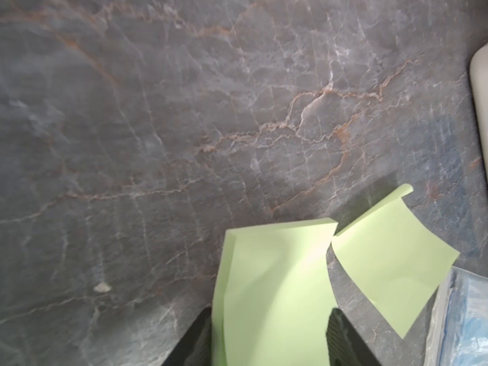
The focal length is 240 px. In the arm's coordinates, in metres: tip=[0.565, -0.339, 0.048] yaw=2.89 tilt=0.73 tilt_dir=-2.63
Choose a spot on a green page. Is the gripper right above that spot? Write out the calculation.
Green page: pixel (395, 259)
Going straight down, the gripper lands at: (239, 297)
Gap right in the image ≈ 0.114 m
Gap up in the image ≈ 0.002 m
Image right, in the arm's axes = (cos(yaw), sin(yaw)) = (cos(2.89), sin(2.89)) = (-0.969, 0.249)
Image up, in the arm's axes = (-sin(yaw), cos(yaw)) = (-0.249, -0.969)
Move = gap right × image right + gap up × image up = 0.114 × (-0.969, 0.249) + 0.002 × (-0.249, -0.969) = (-0.111, 0.026) m
Target = tip + move = (0.565, -0.339) + (-0.111, 0.026) = (0.454, -0.313) m
Distance to move = √((-0.111)² + 0.026²) = 0.114 m
Lined up (within 0.02 m)? 0.114 ≥ 0.02, so no
